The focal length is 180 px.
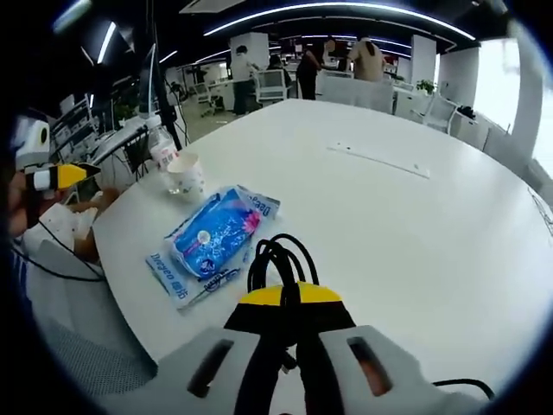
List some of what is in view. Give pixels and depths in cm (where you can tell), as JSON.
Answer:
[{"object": "thin flat strip", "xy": [378, 158], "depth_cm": 42.8}, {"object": "black cable", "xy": [279, 259]}, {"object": "tissue pack", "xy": [212, 234], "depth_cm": 24.0}]

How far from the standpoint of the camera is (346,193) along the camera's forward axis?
33.3 centimetres

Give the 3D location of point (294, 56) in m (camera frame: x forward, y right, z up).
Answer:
(2.731, 0.181, 2.839)

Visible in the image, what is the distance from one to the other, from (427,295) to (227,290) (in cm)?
27.1

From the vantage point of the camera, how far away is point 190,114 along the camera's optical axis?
3.99 meters

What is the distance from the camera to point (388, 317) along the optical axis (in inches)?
6.36

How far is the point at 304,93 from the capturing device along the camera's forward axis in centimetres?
253.0

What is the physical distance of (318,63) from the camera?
214.9 cm

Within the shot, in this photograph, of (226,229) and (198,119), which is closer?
(226,229)

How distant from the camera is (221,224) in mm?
253

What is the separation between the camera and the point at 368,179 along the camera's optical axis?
0.36 meters

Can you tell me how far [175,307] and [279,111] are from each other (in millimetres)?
834

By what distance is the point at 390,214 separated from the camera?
28.3cm

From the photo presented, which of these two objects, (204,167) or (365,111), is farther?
(365,111)

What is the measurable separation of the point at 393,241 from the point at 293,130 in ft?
1.55

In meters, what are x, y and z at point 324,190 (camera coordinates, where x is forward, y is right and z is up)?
(0.342, 0.075, 0.022)

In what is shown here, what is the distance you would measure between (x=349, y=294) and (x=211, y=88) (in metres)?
4.88

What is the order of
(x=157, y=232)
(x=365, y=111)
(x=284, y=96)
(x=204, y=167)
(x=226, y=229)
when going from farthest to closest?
1. (x=284, y=96)
2. (x=365, y=111)
3. (x=204, y=167)
4. (x=157, y=232)
5. (x=226, y=229)
